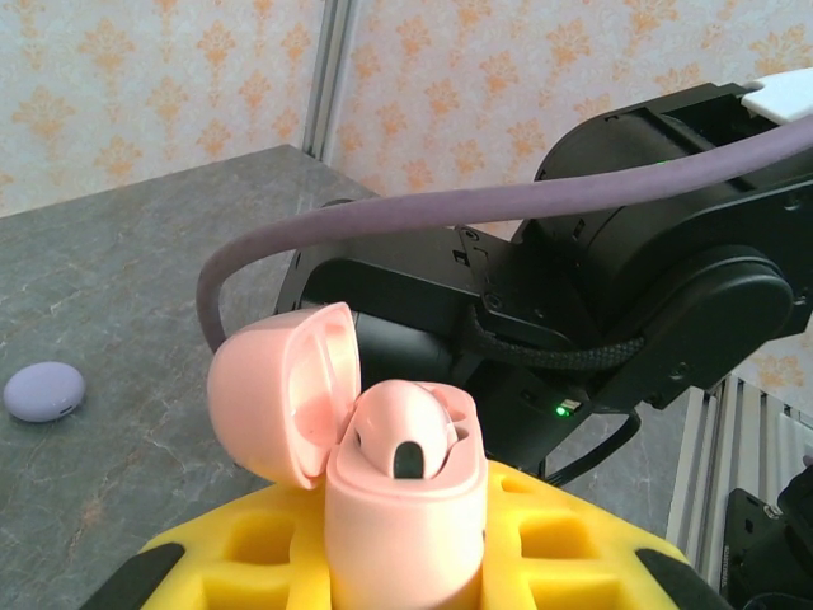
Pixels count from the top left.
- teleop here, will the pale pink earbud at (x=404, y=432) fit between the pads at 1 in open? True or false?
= True
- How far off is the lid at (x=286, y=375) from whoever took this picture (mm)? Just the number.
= 56
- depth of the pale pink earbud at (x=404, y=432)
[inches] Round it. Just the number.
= 2
